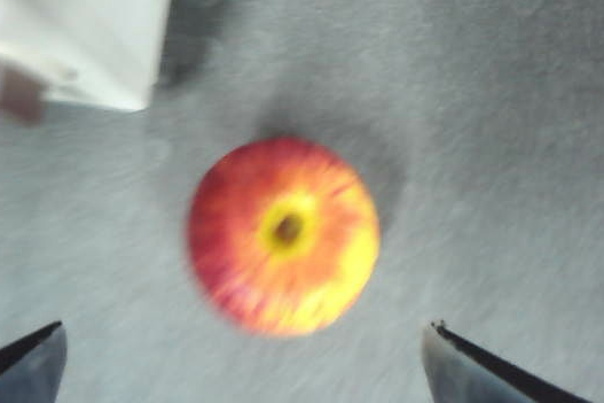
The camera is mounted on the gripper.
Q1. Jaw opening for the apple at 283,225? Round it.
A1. 7 cm

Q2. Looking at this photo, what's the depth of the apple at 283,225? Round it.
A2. 18 cm

